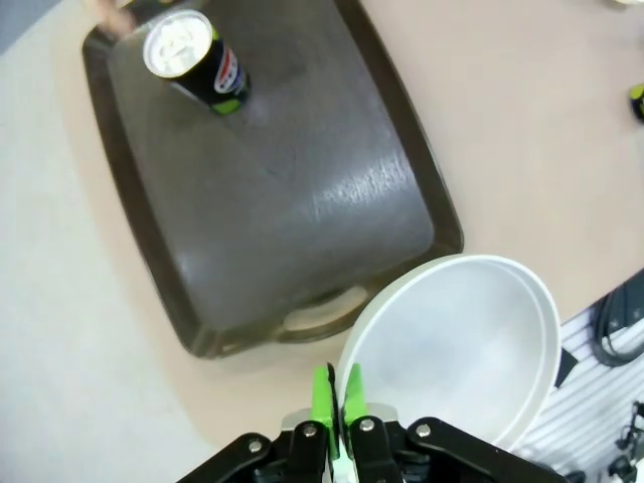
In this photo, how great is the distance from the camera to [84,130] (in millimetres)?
310

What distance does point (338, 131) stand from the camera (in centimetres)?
32.3

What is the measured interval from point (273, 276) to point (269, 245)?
0.098 feet

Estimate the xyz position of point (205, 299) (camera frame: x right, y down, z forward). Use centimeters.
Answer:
(-10.5, 4.8, 34.2)

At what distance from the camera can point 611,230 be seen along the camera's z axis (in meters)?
0.366

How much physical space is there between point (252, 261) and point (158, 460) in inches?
11.61

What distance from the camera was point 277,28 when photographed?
0.303 metres

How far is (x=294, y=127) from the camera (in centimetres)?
32.0

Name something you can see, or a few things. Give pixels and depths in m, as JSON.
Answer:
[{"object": "bowl", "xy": [458, 347], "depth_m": 0.162}]

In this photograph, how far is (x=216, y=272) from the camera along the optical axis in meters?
0.337

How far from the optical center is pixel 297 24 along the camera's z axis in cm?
30.4

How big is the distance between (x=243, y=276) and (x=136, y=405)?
21.0 cm

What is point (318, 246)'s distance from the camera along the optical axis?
1.105 feet

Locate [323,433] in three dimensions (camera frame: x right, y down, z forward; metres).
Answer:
(0.003, 0.052, 0.095)

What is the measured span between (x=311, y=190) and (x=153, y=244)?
0.161 metres
